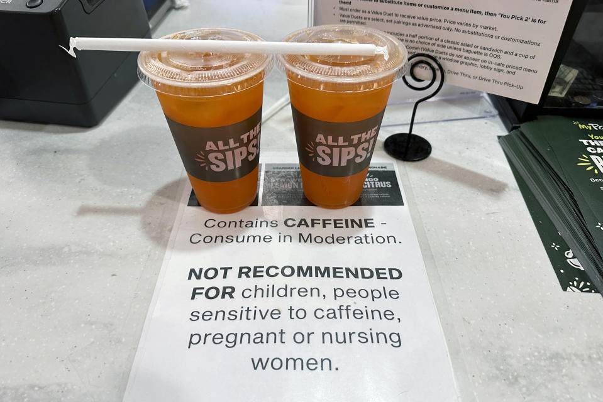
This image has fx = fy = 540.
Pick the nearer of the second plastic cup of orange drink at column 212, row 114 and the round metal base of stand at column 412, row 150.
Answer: The second plastic cup of orange drink.
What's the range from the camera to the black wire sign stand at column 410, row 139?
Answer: Approximately 51.2cm.
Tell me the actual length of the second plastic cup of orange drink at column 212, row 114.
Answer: Approximately 13.5cm.
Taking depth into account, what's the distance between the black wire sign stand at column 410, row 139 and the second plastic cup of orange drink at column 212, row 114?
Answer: Approximately 21.3cm.
